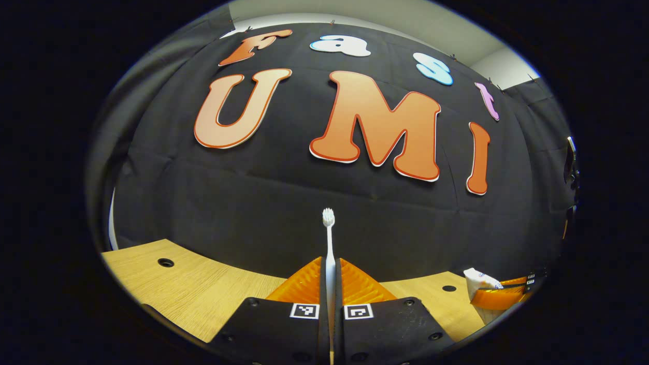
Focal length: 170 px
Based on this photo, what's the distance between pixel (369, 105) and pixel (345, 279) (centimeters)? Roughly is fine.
About 48 cm.
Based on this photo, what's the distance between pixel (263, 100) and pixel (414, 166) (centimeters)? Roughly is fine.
About 50 cm.
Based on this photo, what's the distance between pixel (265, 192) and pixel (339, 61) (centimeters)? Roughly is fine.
About 56 cm.
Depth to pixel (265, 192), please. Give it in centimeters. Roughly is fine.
42 cm.
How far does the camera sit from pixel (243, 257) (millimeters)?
424 mm or so.
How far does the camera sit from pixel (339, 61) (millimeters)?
Somewhere near 442 mm.
